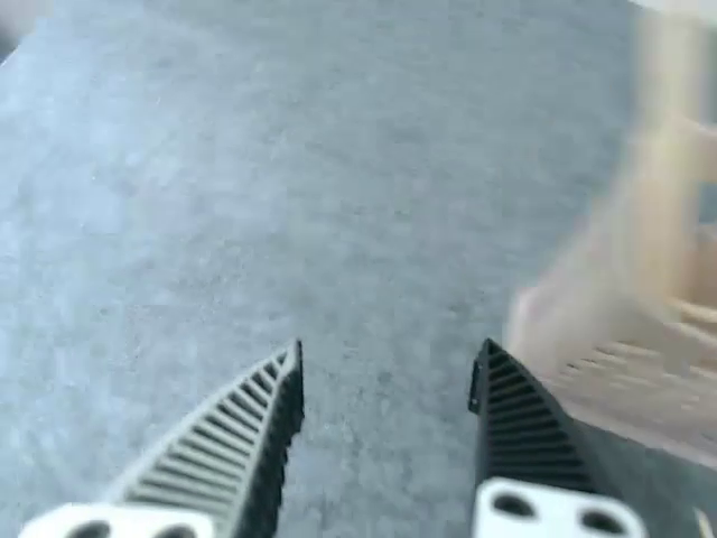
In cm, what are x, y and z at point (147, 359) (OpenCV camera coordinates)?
(-12.7, 5.3, 30.6)

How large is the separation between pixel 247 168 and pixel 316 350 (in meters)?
0.138

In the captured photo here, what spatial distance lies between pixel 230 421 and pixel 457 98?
31.8 cm

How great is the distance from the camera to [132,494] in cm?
7.9

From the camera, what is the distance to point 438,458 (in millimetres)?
277

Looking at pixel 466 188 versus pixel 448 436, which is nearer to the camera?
pixel 448 436

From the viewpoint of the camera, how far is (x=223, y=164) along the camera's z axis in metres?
0.352

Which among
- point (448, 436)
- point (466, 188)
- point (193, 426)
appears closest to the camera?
point (193, 426)

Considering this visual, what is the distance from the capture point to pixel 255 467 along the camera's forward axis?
0.285ft

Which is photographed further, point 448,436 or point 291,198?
point 291,198

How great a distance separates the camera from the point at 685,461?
0.886 feet

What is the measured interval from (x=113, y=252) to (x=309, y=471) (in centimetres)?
18.9

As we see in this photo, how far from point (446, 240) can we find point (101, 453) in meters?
0.239

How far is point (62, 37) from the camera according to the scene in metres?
0.402

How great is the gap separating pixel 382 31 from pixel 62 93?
0.246 m

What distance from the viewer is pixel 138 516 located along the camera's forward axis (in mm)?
72

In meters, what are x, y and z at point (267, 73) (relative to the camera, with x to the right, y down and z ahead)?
(-0.067, -0.147, 0.377)

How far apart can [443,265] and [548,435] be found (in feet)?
0.736

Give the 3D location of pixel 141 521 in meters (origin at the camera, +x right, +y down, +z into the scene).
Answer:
(-0.030, 0.035, 0.071)

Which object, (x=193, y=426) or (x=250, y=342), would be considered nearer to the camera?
(x=193, y=426)

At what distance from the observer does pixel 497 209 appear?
0.327 metres

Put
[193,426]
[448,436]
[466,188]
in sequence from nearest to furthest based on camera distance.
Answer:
[193,426] < [448,436] < [466,188]

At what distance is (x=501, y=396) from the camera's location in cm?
10.7
